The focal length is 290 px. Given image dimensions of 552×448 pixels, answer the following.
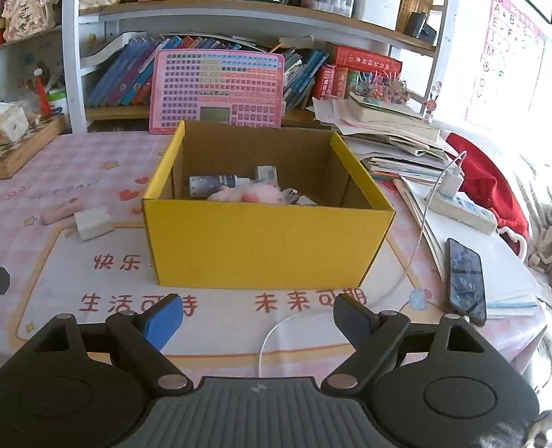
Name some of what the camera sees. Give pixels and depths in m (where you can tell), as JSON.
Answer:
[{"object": "yellow box", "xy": [266, 239], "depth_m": 0.269}, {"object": "small bottle", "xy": [213, 182]}, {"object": "pink plush toy", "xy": [245, 195]}]

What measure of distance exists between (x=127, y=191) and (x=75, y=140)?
1.067ft

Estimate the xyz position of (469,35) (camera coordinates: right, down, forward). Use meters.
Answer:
(0.793, -0.757, 0.778)

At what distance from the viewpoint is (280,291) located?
323 millimetres

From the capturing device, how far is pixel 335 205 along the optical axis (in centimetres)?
41.4

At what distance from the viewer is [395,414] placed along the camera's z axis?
43 mm

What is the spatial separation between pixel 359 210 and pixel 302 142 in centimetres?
20.8

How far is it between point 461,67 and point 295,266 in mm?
1163

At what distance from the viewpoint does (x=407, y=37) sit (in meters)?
0.57

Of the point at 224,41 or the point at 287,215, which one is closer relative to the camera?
the point at 287,215

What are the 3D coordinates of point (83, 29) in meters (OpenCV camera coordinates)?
(-0.499, -0.528, 0.507)

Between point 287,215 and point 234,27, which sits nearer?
point 287,215

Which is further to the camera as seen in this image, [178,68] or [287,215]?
[178,68]

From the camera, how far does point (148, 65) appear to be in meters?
0.61

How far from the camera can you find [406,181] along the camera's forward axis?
0.56m

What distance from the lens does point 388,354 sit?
0.217ft

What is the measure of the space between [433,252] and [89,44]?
0.96 metres

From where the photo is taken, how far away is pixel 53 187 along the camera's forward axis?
16.13 inches
